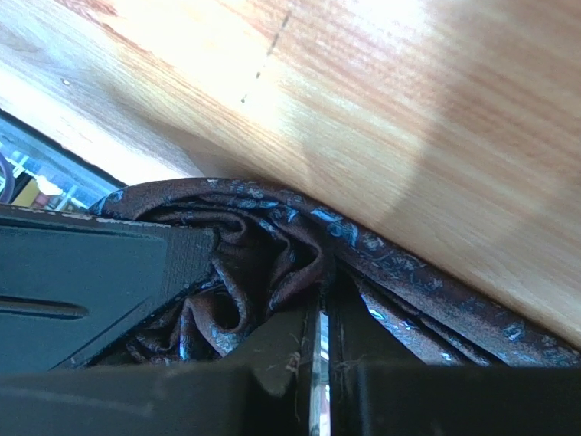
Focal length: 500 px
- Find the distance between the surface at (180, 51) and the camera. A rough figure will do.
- about 83 millimeters
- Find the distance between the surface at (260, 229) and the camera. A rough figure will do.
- about 123 millimeters
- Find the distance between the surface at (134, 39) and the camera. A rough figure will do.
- about 89 millimeters
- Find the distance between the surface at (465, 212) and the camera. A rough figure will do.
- about 75 millimeters
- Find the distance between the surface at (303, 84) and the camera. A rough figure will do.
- about 68 millimeters
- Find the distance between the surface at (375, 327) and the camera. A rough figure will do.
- about 97 millimeters
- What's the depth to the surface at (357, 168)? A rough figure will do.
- about 83 millimeters
